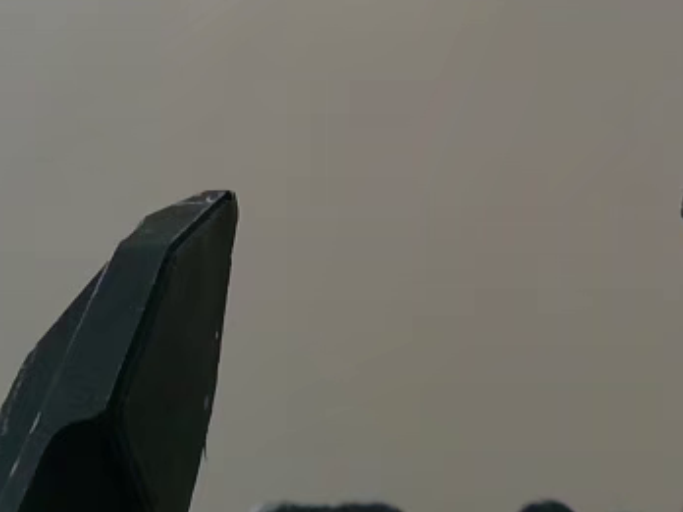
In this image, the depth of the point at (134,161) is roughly 23.5cm.
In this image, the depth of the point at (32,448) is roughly 7.7cm.
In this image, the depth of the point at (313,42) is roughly 28.4cm.
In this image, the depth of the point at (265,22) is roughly 29.3cm.
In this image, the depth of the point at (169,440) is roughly 9.6cm.
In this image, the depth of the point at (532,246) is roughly 21.6cm.
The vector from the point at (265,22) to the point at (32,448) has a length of 24.1cm.
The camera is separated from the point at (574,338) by 19.5cm.
